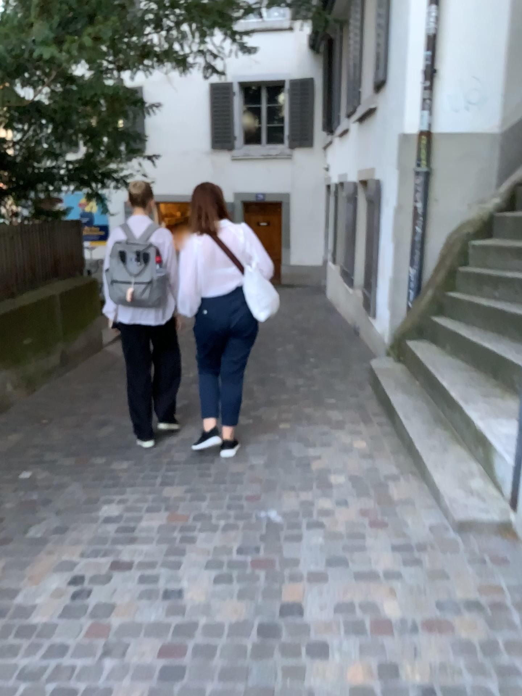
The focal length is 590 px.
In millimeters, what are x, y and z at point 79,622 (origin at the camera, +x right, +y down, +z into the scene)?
(-674, 1052, 2186)

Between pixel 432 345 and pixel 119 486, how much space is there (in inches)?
111

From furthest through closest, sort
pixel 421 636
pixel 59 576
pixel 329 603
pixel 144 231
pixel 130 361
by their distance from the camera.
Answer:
pixel 130 361 → pixel 144 231 → pixel 59 576 → pixel 329 603 → pixel 421 636

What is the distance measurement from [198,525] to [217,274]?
55.4 inches

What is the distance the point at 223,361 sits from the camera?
3.64m

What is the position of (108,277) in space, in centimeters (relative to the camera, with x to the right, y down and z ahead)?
(-96, -40, 371)

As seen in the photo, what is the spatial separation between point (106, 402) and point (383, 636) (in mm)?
3439

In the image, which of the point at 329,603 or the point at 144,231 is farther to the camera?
the point at 144,231

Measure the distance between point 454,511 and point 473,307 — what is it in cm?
232

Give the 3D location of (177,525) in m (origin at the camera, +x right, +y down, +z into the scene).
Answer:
(-0.41, 0.91, 2.88)

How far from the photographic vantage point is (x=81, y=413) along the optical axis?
15.4 ft

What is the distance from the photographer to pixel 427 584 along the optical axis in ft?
7.59

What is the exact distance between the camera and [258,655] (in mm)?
1979

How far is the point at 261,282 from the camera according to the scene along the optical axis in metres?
3.43

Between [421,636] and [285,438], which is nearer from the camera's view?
[421,636]

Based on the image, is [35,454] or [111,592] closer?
[111,592]

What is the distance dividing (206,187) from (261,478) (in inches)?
68.0

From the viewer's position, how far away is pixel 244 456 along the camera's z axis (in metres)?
3.71

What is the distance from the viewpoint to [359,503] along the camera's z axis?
301 centimetres

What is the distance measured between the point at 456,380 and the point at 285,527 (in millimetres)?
1778

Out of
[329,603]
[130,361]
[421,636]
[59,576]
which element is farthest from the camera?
[130,361]

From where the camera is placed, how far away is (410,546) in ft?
8.49

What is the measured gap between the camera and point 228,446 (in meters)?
3.74
